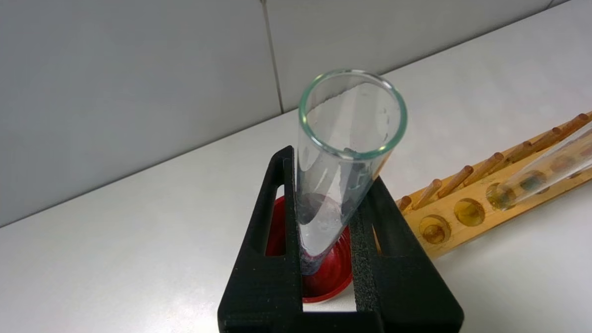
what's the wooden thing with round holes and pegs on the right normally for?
holding or drying test tubes
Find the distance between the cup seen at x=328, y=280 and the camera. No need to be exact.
About 28 cm
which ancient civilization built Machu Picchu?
the Inca
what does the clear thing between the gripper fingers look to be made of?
glass, or maybe clear plastic
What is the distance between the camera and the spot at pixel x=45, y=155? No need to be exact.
About 30 cm
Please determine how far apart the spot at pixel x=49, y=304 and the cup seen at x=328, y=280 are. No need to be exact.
About 29 cm
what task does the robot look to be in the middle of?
handling a piece of labware
